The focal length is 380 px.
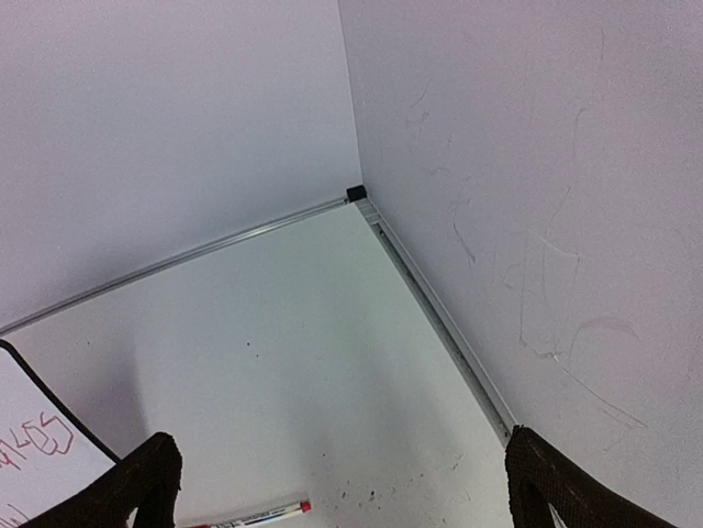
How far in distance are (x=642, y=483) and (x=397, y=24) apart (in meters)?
0.43

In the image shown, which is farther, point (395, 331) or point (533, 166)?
point (395, 331)

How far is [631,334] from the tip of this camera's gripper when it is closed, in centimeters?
17.9

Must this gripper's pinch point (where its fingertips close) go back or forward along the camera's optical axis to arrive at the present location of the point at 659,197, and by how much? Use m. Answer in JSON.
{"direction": "forward", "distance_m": 0.037}

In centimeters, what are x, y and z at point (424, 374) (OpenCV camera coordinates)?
(8.4, 11.1, 37.9)

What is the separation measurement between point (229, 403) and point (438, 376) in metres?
0.23

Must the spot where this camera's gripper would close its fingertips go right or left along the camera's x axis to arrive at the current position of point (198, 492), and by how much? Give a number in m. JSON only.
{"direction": "left", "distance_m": 0.149}

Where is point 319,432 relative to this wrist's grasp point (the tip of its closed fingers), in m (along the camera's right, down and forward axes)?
(-0.027, 0.112, 0.258)

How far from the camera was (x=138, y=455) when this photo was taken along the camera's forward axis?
0.07 meters

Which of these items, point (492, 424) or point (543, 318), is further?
point (492, 424)

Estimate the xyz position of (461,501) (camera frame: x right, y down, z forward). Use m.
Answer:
(0.106, 0.209, 0.286)

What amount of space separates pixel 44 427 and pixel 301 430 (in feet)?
0.81

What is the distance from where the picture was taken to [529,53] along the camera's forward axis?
0.581 feet

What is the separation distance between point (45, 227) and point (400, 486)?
2.015 ft

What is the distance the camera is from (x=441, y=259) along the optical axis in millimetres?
411

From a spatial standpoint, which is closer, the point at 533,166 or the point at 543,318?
the point at 533,166

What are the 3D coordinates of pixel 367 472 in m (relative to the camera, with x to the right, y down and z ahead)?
(0.022, 0.190, 0.318)

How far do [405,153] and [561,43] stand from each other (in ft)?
0.86

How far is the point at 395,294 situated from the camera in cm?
45.6

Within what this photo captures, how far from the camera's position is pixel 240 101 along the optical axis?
0.46 m

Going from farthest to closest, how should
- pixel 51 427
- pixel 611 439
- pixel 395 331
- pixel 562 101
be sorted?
pixel 395 331, pixel 51 427, pixel 611 439, pixel 562 101

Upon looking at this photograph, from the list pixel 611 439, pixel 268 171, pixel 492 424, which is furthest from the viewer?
pixel 268 171

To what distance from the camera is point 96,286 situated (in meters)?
0.56

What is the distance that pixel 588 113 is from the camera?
0.16 metres

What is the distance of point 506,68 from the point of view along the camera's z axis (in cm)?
20.3

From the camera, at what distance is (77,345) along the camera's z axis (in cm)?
47.2

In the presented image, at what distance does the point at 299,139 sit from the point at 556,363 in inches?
17.62
